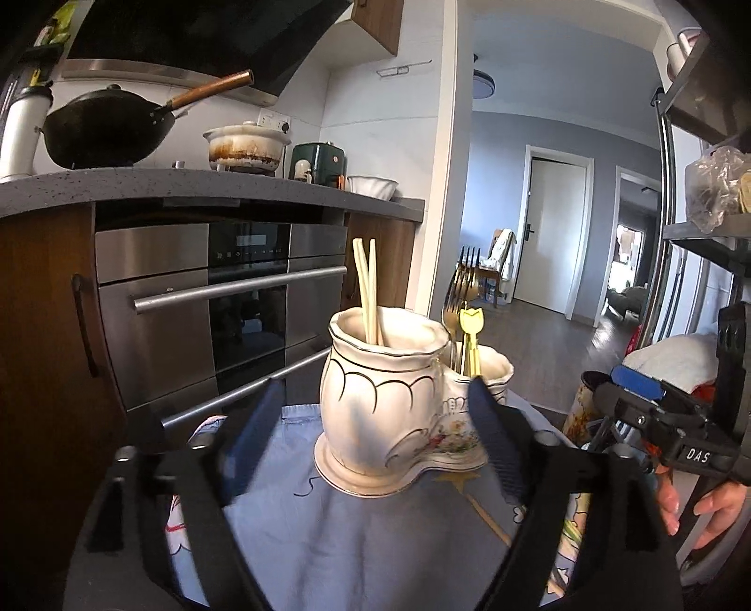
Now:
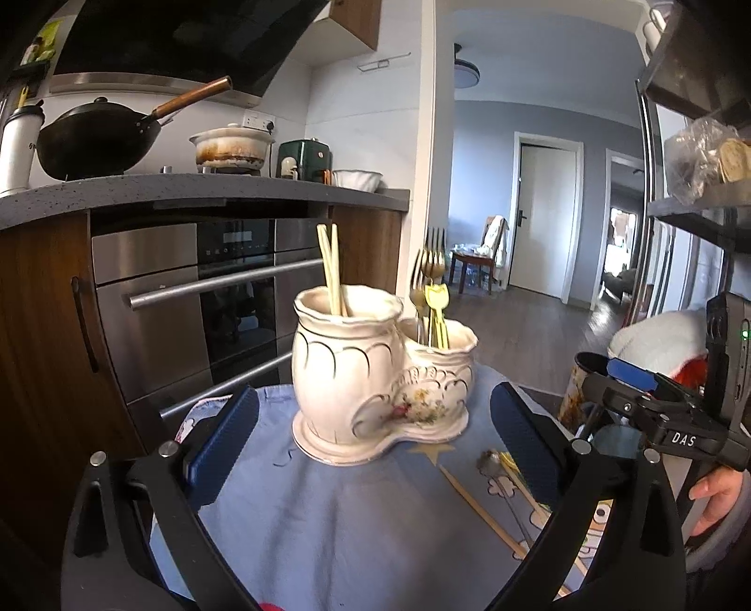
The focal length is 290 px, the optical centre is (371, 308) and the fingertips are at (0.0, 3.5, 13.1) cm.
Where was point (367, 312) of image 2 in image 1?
[402, 337]
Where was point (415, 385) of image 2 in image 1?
[452, 416]
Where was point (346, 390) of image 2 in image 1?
[385, 424]
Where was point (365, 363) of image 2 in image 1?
[408, 397]
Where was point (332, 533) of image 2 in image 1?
[360, 569]
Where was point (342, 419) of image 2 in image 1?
[377, 453]
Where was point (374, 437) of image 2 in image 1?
[404, 468]
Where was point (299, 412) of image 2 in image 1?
[321, 437]
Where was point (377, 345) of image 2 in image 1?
[422, 378]
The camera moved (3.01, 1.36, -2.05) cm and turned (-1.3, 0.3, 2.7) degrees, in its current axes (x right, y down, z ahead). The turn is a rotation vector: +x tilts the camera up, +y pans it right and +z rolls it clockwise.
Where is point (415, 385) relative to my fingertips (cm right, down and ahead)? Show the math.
In image 1: (452, 416)
Lens distortion: too large to triangulate
Depth by eye ≈ 23.6 cm
Right of the camera ≈ 3.6 cm
Down from the camera ≈ 6.5 cm
Offset = (right, down, depth) − fingertips = (3.6, 6.5, 23.6) − (0.0, 3.5, 13.1) = (3.6, 3.0, 10.5) cm
Between the fingers? no
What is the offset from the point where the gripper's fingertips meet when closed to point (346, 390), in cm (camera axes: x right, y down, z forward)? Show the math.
In image 1: (385, 424)
Lens distortion: small
Without the rotation = (385, 424) rotated by (1.3, -0.3, -2.7) degrees = (389, 416)
Parallax in x = 389 − 346 = 43 px
Pixels from centre = 389 − 371 = 18 px
Depth = (focal length × move right − pixels from centre × move ahead) / parallax = (290 × 3.01 − 18 × (-2.05)) / 43 = (872.9 − (-36.9)) / 43 = 909.8 / 43 = 21.2 cm
Right of the camera ≈ -1.9 cm
Down from the camera ≈ 6.2 cm
Offset = (right, down, depth) − fingertips = (-1.9, 6.2, 21.2) − (0.0, 3.5, 13.1) = (-1.9, 2.7, 8.1) cm
Between the fingers? no
